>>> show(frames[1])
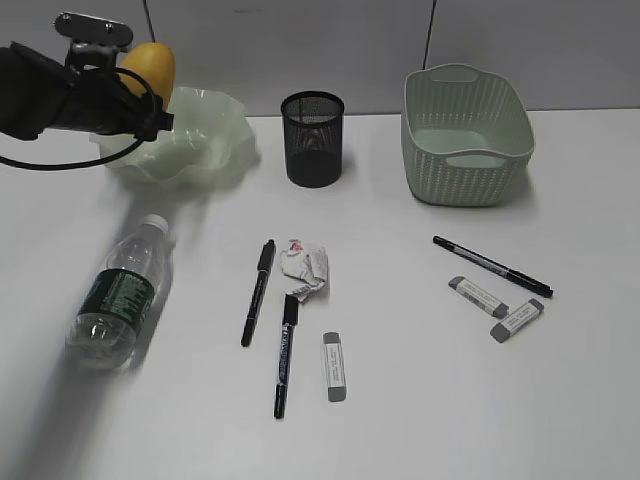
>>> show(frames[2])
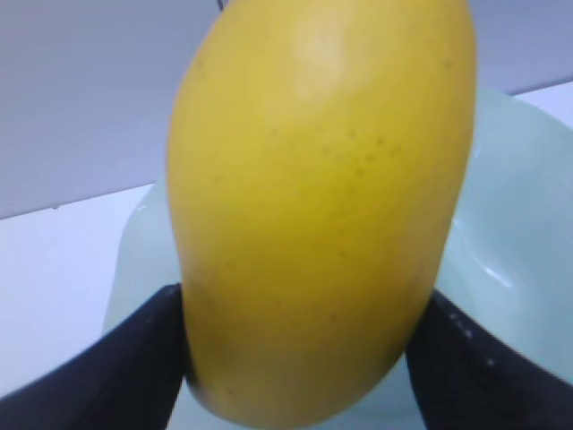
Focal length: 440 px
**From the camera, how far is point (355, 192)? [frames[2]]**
Roughly 69 mm

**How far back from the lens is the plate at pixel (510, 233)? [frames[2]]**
Roughly 207 mm

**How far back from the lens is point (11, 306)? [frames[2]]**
Roughly 244 mm

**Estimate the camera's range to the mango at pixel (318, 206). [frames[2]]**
Roughly 70 mm

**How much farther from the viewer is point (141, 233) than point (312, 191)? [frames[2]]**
Roughly 126 mm

